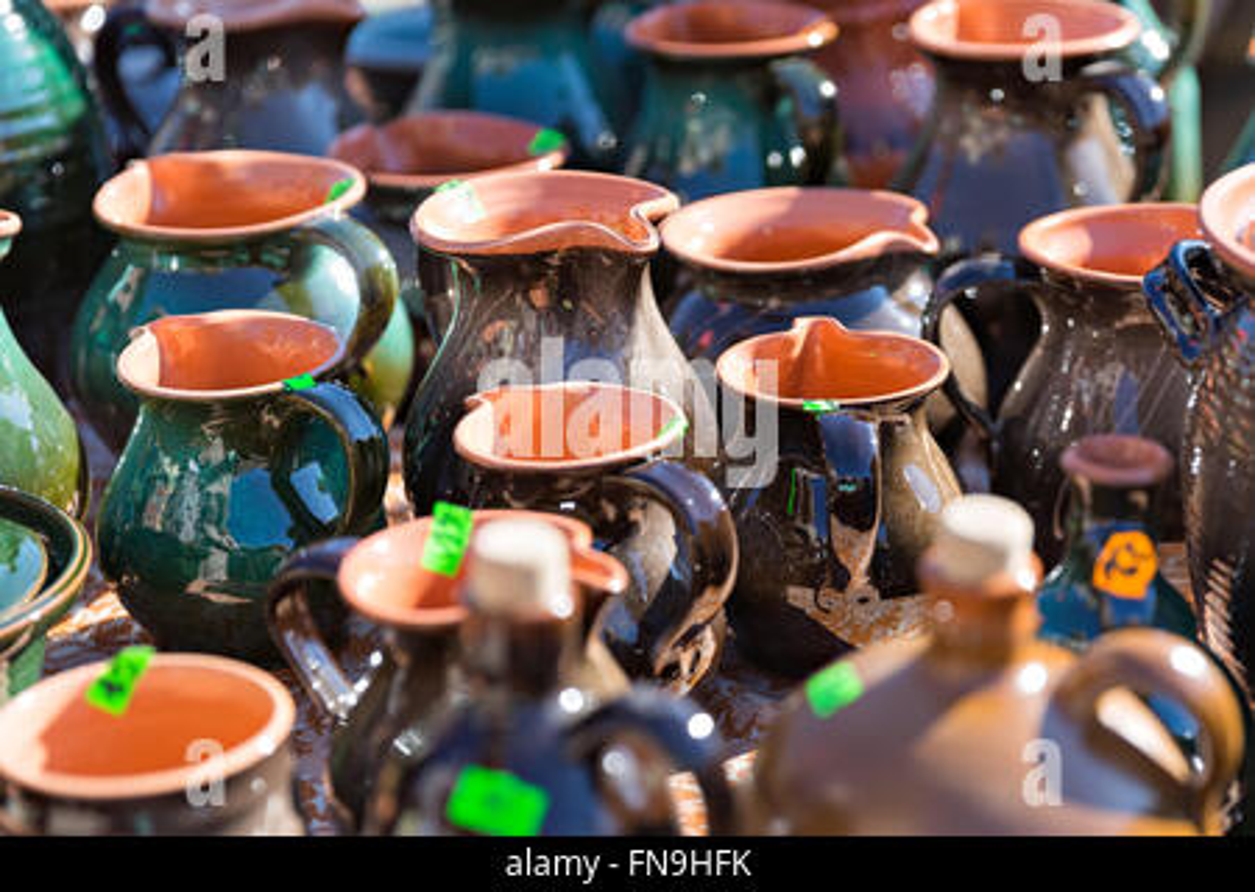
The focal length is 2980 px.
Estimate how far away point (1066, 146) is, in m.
1.61
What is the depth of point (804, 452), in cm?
132.7
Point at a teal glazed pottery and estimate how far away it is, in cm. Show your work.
Location: (232, 472)
Endpoints: (174, 648), (283, 313)
Size in pixels = √((283 − 174)² + (648 − 313)²) = 352 px
Actual size ≈ 16.3 cm
Depth = focal length × actual size / size in pixels = 2980 × 16.3 / 352 = 138.0 cm
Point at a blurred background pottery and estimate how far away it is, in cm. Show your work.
Location: (832, 489)
Endpoints: (812, 670), (852, 333)
Size in pixels = √((852 − 812)² + (670 − 333)²) = 339 px
Actual size ≈ 15.3 cm
Depth = focal length × actual size / size in pixels = 2980 × 15.3 / 339 = 134.5 cm
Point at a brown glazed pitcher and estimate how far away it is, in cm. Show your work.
Location: (997, 714)
Endpoints: (773, 726), (1236, 709)
Size in pixels = √((1236 − 773)² + (726 − 709)²) = 463 px
Actual size ≈ 16.0 cm
Depth = focal length × actual size / size in pixels = 2980 × 16.0 / 463 = 103.0 cm
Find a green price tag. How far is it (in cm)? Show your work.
Location: (495, 804)
Endpoints: (450, 795), (548, 809)
Size in pixels = √((548 − 450)² + (809 − 795)²) = 99 px
Actual size ≈ 3.4 cm
Depth = focal length × actual size / size in pixels = 2980 × 3.4 / 99 = 102.3 cm
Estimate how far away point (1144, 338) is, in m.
1.43
